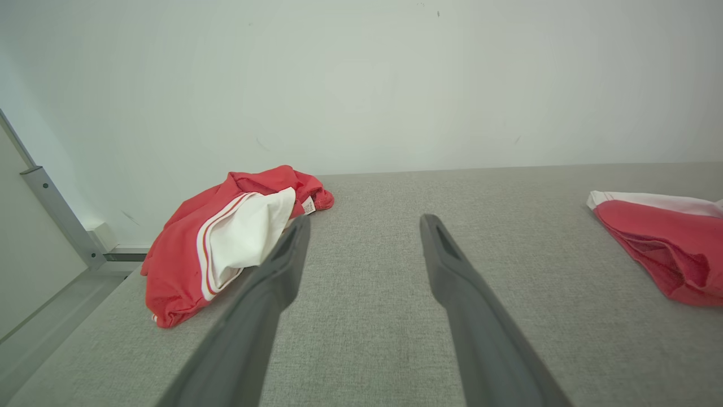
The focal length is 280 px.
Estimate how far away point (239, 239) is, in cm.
26.4
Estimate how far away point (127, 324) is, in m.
0.255
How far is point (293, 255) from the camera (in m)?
0.089
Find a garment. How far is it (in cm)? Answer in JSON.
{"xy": [219, 235], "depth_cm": 27.0}
